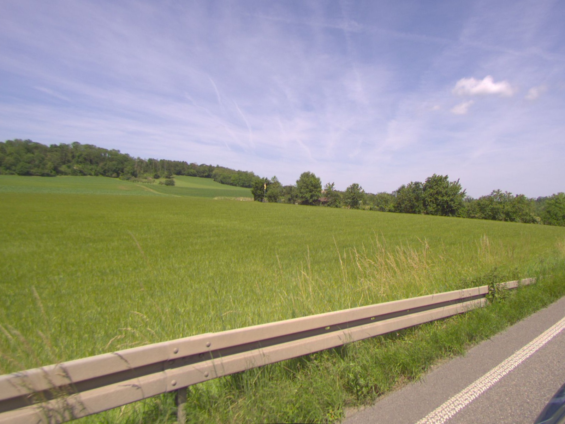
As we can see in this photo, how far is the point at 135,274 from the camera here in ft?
39.2

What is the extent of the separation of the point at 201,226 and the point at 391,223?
21047mm

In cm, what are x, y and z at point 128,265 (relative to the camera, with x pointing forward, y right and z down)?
(1310, -563, 188)

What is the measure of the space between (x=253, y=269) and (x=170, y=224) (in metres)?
16.0

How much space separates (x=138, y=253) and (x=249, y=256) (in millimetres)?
4773

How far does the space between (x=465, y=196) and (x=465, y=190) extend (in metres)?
1.99

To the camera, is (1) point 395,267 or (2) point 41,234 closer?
(1) point 395,267

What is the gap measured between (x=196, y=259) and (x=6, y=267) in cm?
631

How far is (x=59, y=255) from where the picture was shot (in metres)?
14.7

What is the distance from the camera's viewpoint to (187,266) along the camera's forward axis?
531 inches

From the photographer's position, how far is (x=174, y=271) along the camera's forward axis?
12657 millimetres

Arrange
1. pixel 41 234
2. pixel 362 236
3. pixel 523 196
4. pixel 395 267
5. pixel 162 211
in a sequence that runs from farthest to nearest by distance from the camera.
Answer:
pixel 523 196, pixel 162 211, pixel 362 236, pixel 41 234, pixel 395 267

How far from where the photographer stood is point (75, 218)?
28907 millimetres

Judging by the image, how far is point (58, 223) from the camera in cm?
2585

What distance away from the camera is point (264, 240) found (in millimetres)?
20706

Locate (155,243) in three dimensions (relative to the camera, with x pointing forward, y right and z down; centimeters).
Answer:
(1880, -666, 159)

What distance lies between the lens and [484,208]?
7218cm

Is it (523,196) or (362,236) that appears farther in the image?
(523,196)

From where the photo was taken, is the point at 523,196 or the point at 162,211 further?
the point at 523,196

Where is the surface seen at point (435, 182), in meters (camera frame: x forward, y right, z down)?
(75.68, 33.59, -6.25)

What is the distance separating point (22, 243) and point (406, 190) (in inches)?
2818

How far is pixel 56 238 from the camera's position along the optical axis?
19225mm

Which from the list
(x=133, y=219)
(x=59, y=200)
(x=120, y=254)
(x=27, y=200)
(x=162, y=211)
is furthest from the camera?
(x=59, y=200)
